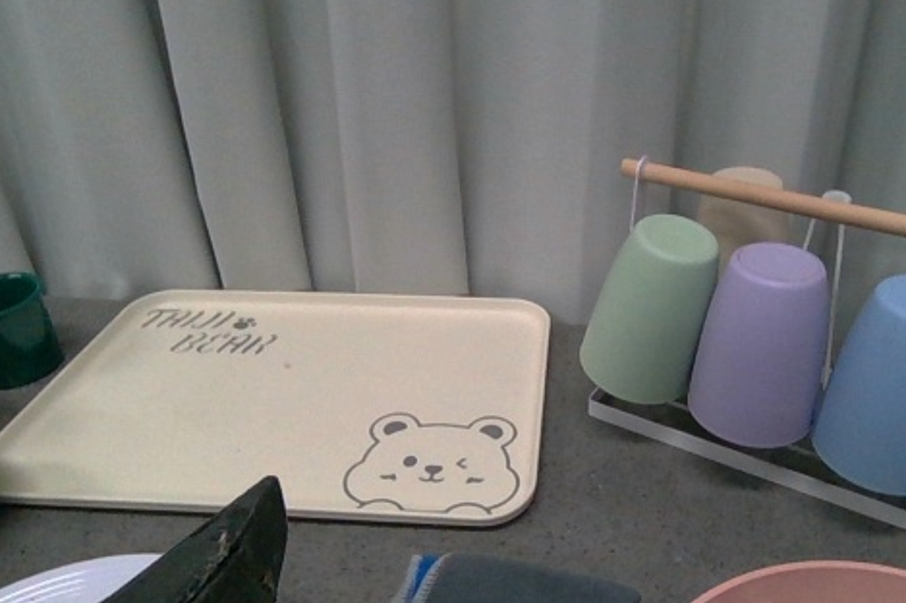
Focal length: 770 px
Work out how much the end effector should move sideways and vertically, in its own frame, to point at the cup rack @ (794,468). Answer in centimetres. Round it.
Right by 17 centimetres and down by 26 centimetres.
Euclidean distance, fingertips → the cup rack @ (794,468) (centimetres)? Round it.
44 centimetres.
